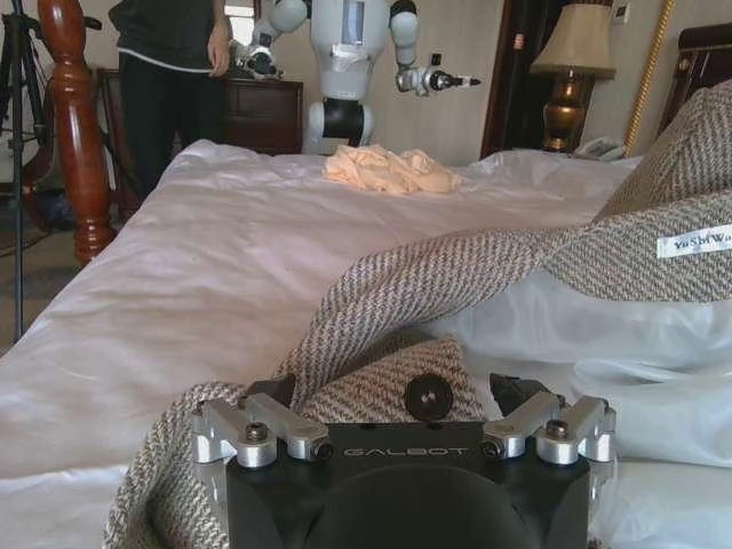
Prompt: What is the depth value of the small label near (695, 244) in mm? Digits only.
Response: 266

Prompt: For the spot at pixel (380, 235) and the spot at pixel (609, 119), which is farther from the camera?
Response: spot at pixel (609, 119)

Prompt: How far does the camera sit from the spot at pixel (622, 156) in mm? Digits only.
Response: 2267

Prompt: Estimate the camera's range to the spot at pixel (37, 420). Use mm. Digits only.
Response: 293

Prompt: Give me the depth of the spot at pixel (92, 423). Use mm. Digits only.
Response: 293

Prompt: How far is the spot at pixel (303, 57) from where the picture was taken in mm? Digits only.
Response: 3225

